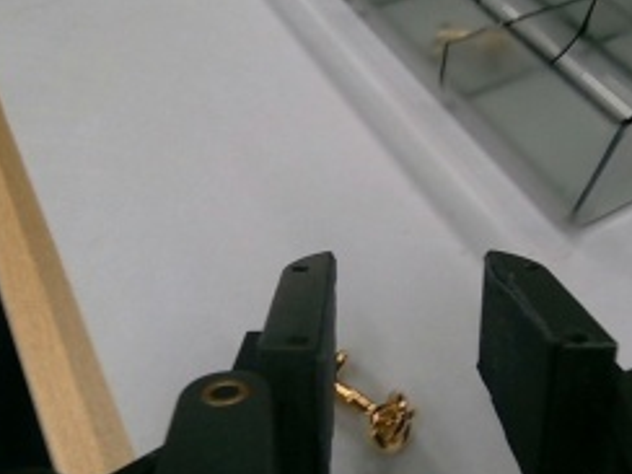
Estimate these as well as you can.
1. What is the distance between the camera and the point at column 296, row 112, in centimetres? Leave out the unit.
18.8
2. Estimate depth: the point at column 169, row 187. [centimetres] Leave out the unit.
17.0
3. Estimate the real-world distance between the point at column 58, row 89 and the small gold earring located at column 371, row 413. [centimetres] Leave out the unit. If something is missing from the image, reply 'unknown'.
15.1
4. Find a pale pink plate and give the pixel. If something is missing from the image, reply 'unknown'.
unknown
